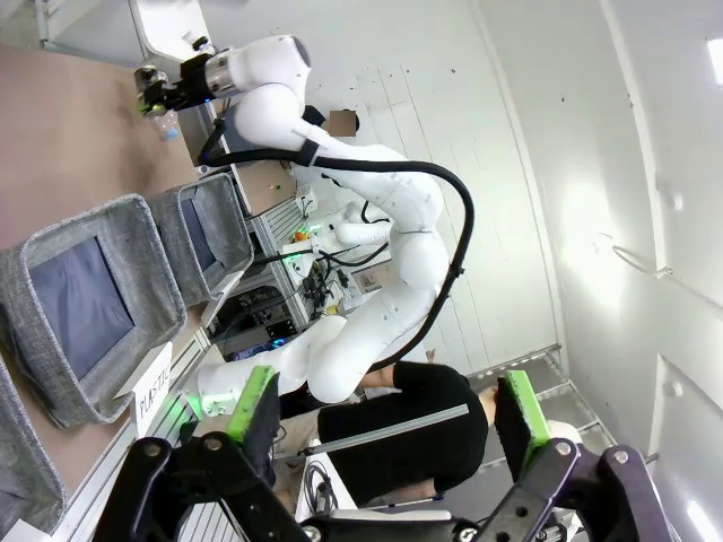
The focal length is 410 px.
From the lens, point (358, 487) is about 1427 mm away.
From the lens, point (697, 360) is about 1672 mm away.
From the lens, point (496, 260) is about 3884 mm away.
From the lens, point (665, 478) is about 2166 mm away.
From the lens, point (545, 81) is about 2534 mm away.
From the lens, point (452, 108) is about 3448 mm away.
